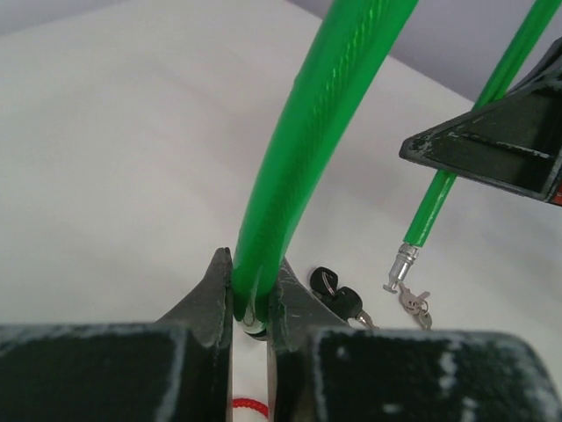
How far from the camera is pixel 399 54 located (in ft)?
2.186

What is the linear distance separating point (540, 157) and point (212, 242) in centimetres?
23.3

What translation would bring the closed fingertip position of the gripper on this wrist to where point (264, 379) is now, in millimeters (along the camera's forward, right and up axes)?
(109, 0, -97)

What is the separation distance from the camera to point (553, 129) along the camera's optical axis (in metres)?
0.220

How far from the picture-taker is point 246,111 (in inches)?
17.24

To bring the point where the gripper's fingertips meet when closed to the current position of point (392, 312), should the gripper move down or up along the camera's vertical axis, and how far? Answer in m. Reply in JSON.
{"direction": "down", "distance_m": 0.067}

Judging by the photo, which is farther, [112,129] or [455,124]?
[112,129]

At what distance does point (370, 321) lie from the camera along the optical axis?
30.4cm

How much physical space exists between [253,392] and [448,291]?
0.203 metres

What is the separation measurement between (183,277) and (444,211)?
11.41 inches

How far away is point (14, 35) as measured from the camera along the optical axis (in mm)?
417

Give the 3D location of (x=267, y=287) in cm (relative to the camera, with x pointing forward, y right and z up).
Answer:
(10.0, -0.4, -2.0)

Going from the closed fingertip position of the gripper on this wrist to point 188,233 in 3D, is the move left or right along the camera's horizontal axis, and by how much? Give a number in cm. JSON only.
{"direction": "left", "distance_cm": 6.7}

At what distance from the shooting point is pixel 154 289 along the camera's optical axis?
10.85 inches

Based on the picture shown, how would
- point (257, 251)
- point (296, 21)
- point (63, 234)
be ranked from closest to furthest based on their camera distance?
point (257, 251)
point (63, 234)
point (296, 21)

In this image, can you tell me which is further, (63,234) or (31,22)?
(31,22)

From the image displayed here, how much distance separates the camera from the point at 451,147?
0.236 metres

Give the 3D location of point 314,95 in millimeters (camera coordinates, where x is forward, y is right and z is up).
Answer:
(67, 6, 20)

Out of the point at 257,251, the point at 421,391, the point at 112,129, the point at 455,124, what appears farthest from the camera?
the point at 112,129

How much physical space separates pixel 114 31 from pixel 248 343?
430 mm

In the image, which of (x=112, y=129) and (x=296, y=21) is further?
(x=296, y=21)

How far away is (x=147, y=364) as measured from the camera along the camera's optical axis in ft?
0.107

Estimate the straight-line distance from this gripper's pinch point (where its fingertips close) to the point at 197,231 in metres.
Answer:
0.179

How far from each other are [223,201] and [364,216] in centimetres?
14.1

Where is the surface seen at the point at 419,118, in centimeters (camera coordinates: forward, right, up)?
(52.8, 18.9, 12.7)

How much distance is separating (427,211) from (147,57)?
0.382 meters

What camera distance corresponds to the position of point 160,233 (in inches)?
12.08
